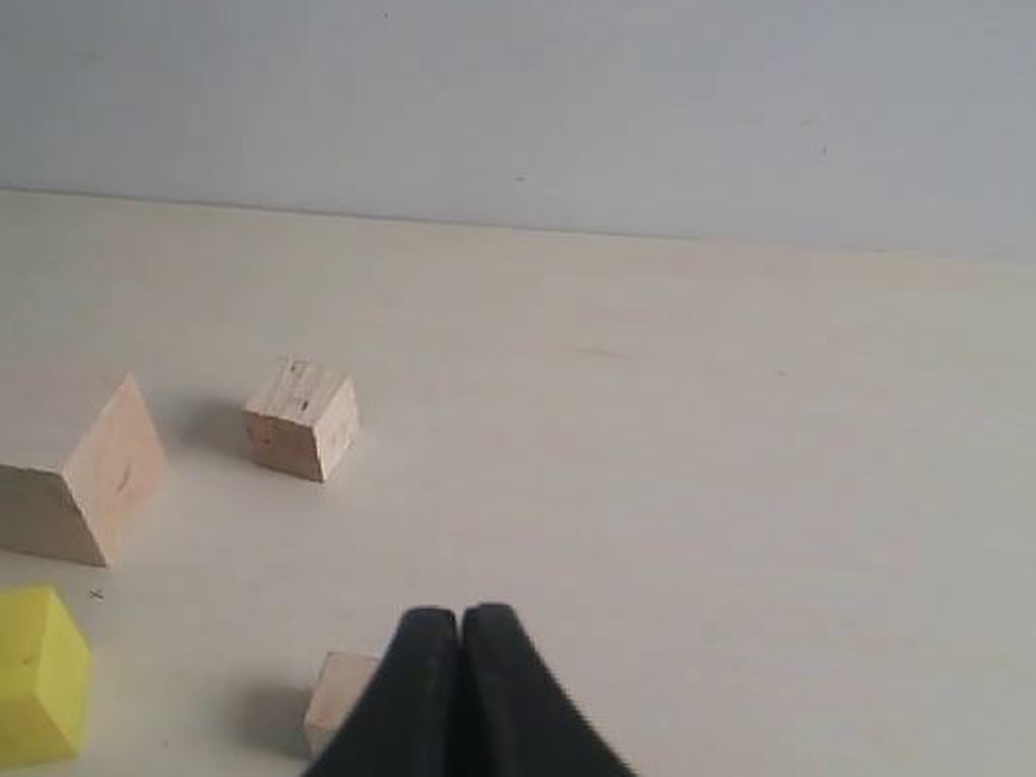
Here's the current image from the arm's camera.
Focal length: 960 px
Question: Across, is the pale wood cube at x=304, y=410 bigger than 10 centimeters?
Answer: no

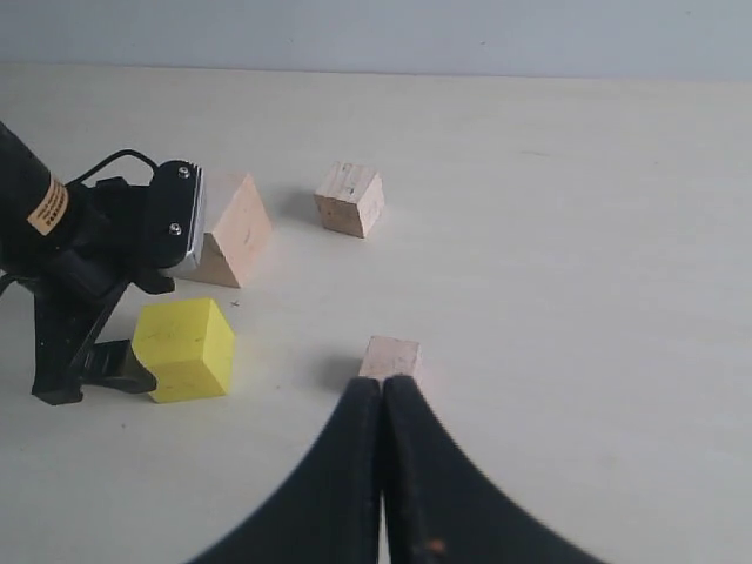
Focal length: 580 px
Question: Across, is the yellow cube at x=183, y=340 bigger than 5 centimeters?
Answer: yes

